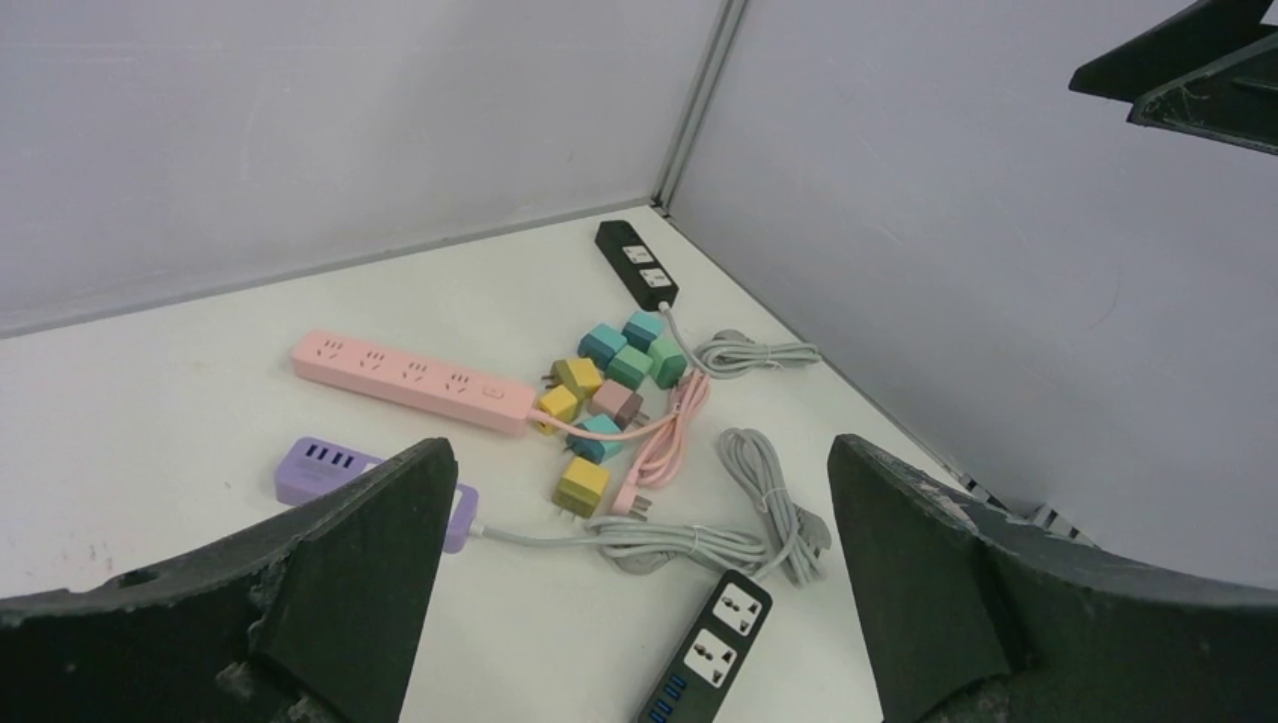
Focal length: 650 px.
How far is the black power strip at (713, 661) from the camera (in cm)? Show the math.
Actual span ≈ 4.9 cm
Opposite edges: (681, 643), (736, 674)
Span in pixels = √((736 − 681)² + (674 − 643)²) = 63 px
Depth = focal length × actual span ÷ span in pixels = 650 × 4.9 ÷ 63 = 50.6 cm
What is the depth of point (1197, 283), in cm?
64.9
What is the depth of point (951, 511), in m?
0.096
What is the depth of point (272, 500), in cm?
52.9
